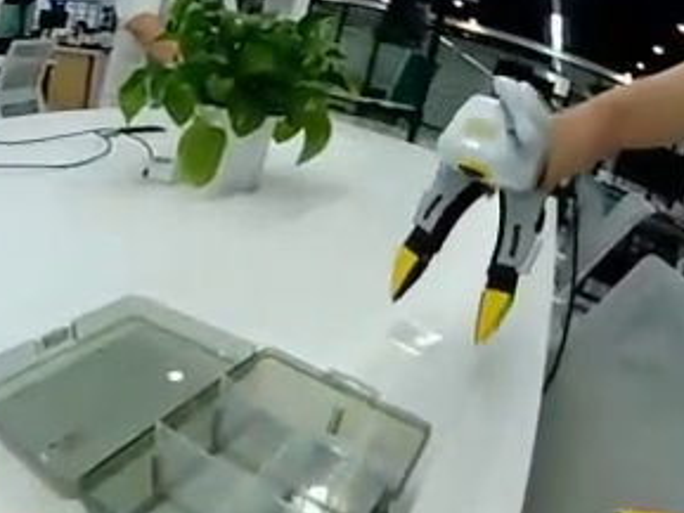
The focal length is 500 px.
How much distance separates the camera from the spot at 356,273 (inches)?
About 22.9 in.
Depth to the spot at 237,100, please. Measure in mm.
Roughly 661 mm.
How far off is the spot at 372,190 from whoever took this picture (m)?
Estimated at 0.999 m.
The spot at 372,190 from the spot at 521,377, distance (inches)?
approx 24.1 in
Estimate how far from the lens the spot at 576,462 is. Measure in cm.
31.5 cm or so.
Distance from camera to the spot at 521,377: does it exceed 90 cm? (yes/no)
No
